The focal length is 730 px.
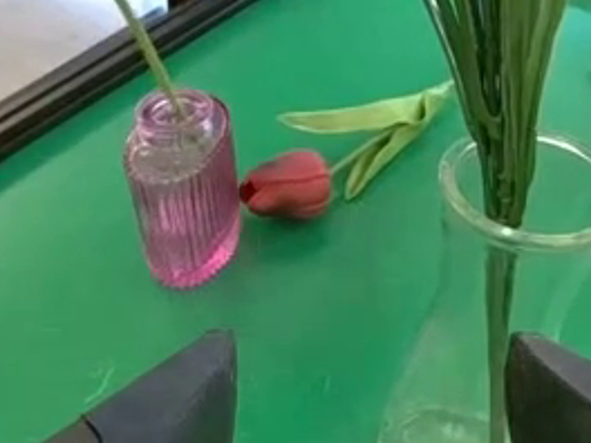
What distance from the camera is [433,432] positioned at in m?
0.25

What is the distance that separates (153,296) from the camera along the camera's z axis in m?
0.34

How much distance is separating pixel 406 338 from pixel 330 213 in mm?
90

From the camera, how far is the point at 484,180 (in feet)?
0.60

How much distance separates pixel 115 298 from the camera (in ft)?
1.13

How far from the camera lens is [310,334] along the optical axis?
1.073 ft

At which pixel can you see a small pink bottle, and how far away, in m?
(182, 189), 0.320 m

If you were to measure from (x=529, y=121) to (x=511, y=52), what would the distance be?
0.02m

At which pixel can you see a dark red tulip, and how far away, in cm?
[292, 186], 36.0 cm

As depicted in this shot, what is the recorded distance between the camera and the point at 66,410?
11.79 inches

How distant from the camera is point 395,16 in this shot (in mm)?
545

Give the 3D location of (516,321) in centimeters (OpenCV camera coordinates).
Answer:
(5.9, 2.7, 19.4)

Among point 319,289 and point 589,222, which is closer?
point 589,222

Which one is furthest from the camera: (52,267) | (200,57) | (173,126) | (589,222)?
(200,57)

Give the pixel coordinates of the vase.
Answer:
(500,343)

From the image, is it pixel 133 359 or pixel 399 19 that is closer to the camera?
pixel 133 359

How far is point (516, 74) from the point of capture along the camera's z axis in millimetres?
165

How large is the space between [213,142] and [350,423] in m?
0.13

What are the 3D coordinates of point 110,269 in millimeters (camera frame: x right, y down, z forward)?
(-92, 24, 360)

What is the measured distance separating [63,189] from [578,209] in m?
0.30
